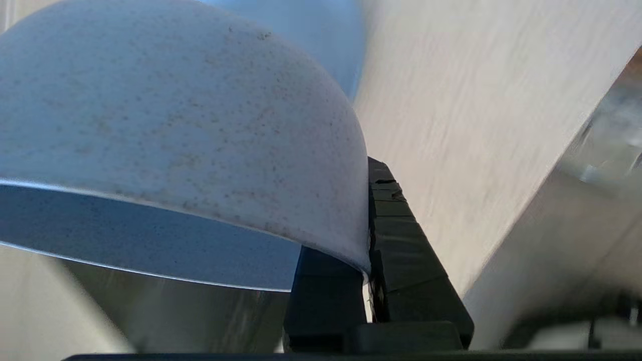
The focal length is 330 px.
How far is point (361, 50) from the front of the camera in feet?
0.875

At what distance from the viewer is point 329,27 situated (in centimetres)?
26.9

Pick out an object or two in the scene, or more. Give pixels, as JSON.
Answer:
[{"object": "blue-grey bowl", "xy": [176, 126]}]

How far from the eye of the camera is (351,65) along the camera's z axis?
0.898 ft

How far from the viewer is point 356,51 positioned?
0.269 m
